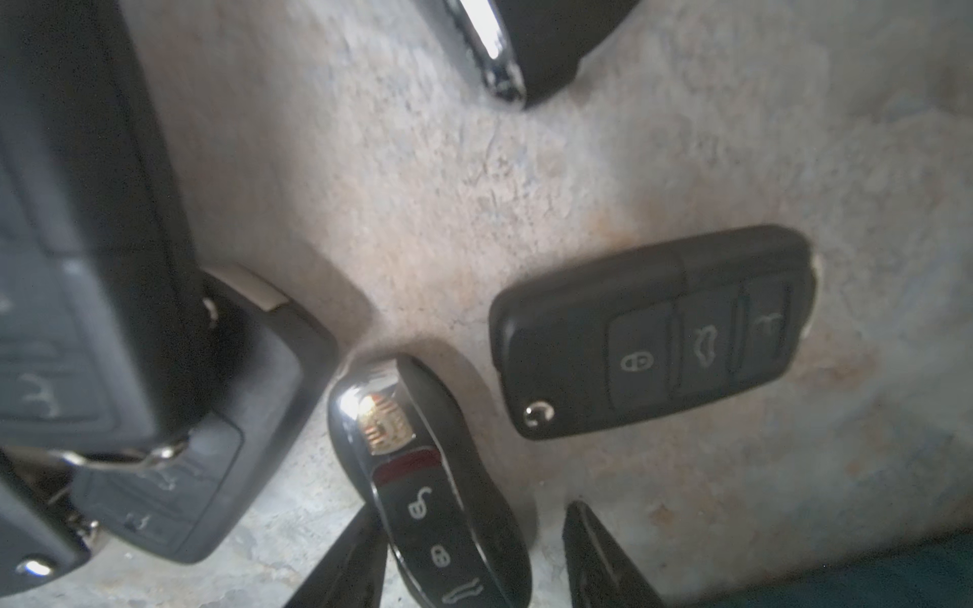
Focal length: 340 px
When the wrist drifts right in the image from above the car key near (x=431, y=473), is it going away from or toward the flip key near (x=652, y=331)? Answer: Toward
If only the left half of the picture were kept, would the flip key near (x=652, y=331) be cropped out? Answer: Yes
